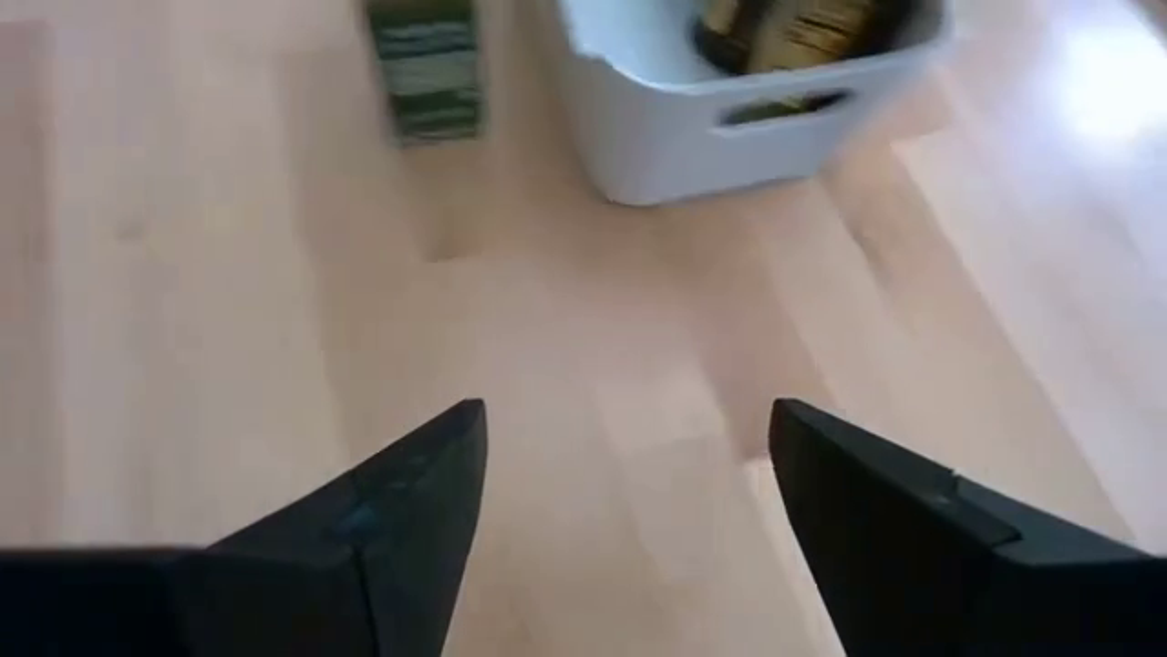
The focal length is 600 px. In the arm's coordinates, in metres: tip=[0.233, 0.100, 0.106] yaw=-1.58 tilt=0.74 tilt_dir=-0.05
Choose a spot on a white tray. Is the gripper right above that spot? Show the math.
White tray: pixel (679, 141)
Going straight down, the gripper lands at: (602, 497)
Gap right in the picture ≈ 0.026 m
Gap up in the picture ≈ 0.118 m
Picture right, in the arm's axes = (cos(yaw), sin(yaw)) = (cos(-1.58), sin(-1.58)) = (-0.009, -1.000)
Picture up, in the arm's axes = (-sin(yaw), cos(yaw)) = (1.000, -0.009)
Move = gap right * picture right + gap up * picture up = 0.026 * (-0.009, -1.000) + 0.118 * (1.000, -0.009) = (0.118, -0.027) m
New position = tip + move = (0.233, 0.100) + (0.118, -0.027) = (0.351, 0.073) m
Length of the move = sqrt(0.118^2 + (-0.027)^2) = 0.121 m
Lined up (within 0.02 m)? 0.121 >= 0.02, so no
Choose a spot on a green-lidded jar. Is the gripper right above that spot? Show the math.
Green-lidded jar: pixel (423, 73)
Going straight down, the gripper lands at: (602, 497)
Gap right in the picture ≈ -0.069 m
Gap up in the picture ≈ 0.150 m
Picture right, in the arm's axes = (cos(yaw), sin(yaw)) = (cos(-1.58), sin(-1.58)) = (-0.009, -1.000)
Picture up, in the arm's axes = (-sin(yaw), cos(yaw)) = (1.000, -0.009)
Move = gap right * picture right + gap up * picture up = -0.069 * (-0.009, -1.000) + 0.150 * (1.000, -0.009) = (0.151, 0.068) m
New position = tip + move = (0.233, 0.100) + (0.151, 0.068) = (0.384, 0.168) m
Length of the move = sqrt(0.151^2 + 0.068^2) = 0.166 m
Lined up (within 0.02 m)? 0.166 >= 0.02, so no
